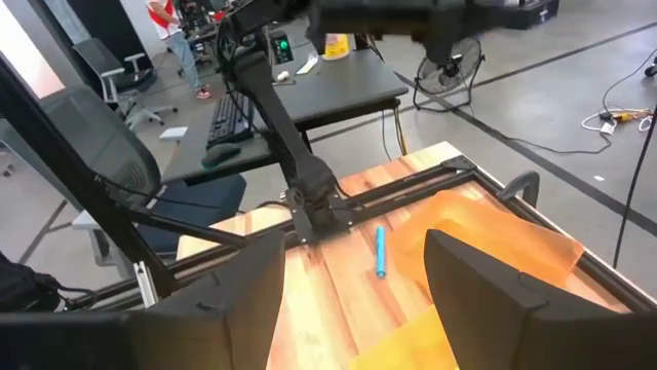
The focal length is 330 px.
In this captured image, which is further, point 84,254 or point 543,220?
point 84,254

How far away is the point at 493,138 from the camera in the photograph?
7.847ft

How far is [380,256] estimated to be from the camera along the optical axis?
2.120 feet

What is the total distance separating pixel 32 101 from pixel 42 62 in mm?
4526

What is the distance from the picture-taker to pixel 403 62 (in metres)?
3.95

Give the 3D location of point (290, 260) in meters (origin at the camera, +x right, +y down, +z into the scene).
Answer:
(-0.077, 0.157, 0.714)

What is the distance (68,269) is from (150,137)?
1830 millimetres

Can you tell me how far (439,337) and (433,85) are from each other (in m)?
2.89

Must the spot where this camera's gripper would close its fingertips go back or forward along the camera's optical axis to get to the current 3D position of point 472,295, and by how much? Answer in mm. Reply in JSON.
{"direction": "back", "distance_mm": 32}

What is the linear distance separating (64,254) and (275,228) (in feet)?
8.55

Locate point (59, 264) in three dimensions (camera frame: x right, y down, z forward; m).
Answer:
(-1.966, 0.571, 2.424)

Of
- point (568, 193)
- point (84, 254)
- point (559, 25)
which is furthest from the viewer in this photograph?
point (559, 25)

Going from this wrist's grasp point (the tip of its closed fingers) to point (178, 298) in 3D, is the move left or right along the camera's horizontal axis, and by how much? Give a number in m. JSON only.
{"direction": "left", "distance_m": 0.038}

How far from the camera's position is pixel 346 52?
1309 mm

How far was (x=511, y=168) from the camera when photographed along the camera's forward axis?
2081 mm

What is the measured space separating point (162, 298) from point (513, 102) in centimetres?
293.9

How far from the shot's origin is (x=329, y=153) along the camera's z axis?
2714 mm

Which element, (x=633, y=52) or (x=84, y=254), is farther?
(x=633, y=52)

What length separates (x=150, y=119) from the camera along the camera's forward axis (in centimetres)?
422.0

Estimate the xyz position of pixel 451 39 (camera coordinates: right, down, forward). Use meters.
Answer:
(0.129, -0.152, 0.341)

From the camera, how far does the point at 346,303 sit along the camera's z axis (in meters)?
0.60

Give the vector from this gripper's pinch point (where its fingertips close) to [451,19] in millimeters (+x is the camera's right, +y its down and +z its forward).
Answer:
(113, -184, 217)

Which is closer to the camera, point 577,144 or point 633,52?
point 577,144

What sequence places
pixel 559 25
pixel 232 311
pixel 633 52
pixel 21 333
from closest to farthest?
pixel 21 333 → pixel 232 311 → pixel 633 52 → pixel 559 25

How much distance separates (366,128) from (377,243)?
230.5cm

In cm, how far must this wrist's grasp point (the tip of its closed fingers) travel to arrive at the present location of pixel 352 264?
57.2

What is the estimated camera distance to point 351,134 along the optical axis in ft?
9.45
